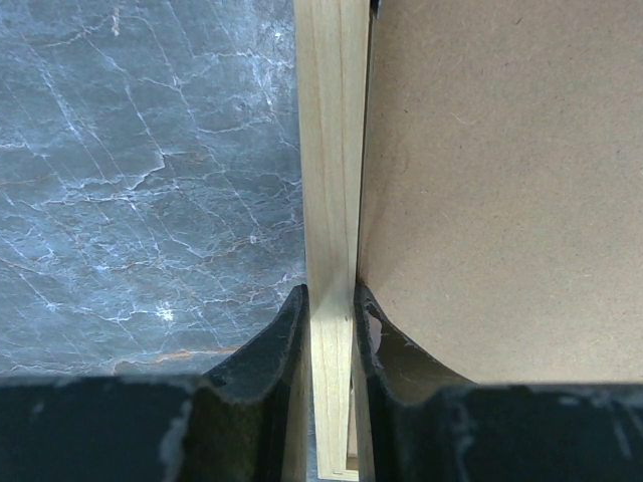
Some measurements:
Measured only along the gripper's pointing direction, how far away from the fingertips is the wooden strip at pixel (330, 203)?
Answer: 6 mm.
If I wanted my jaws lined up with the brown board at pixel (558, 256), how far would I slide sideways?
A. left: 69 mm
B. right: 69 mm
Answer: B
